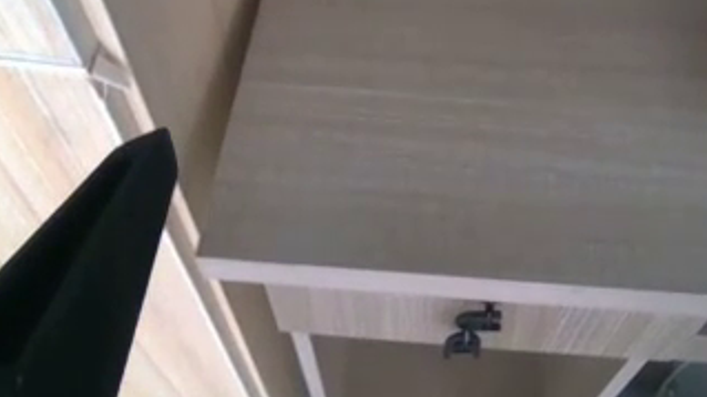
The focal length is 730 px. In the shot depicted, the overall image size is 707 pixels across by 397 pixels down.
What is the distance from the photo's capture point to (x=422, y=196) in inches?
16.86

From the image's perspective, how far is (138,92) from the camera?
0.38 meters

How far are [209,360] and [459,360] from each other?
39.6cm

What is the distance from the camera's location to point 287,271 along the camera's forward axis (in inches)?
16.25

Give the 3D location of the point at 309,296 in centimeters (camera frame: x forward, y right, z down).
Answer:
(47.3, -3.0, 6.2)

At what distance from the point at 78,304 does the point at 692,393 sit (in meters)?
1.12

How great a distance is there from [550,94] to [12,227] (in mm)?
368

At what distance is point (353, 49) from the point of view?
49.1cm

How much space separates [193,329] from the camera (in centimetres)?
61.8

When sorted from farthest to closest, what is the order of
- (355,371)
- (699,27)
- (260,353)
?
1. (355,371)
2. (260,353)
3. (699,27)

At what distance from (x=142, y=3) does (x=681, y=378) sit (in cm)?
97.8

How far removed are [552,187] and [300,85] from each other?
172 mm

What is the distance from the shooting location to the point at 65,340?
0.298ft

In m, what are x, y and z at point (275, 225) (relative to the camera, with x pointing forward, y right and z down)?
(0.420, -0.046, 0.015)

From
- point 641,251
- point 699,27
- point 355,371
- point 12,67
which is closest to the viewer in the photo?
point 12,67

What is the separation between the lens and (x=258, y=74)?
480 mm

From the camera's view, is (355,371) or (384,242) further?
(355,371)

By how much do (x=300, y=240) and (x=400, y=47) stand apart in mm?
159

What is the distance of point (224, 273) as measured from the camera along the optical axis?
42.2 cm

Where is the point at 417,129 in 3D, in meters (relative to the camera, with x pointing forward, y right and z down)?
(0.455, 0.038, -0.043)

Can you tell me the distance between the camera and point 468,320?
43.7 centimetres

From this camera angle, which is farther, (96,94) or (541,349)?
(541,349)

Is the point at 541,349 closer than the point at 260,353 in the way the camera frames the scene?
Yes
